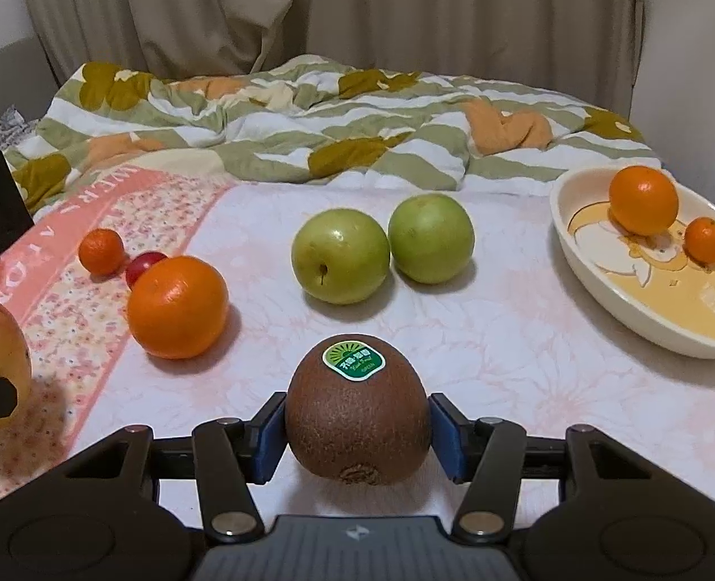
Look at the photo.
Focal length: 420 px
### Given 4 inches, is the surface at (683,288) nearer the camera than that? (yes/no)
No.

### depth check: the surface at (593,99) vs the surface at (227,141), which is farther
I'd go with the surface at (593,99).

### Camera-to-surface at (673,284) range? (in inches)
The camera is 9.4 inches from the surface at (673,284).

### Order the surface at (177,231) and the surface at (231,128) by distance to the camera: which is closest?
That's the surface at (177,231).

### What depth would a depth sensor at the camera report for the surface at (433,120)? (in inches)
It's roughly 30.7 inches from the lens.

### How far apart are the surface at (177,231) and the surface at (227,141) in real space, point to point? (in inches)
26.1 inches

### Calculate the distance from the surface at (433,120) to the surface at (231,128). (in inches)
Roughly 17.7 inches in a straight line.

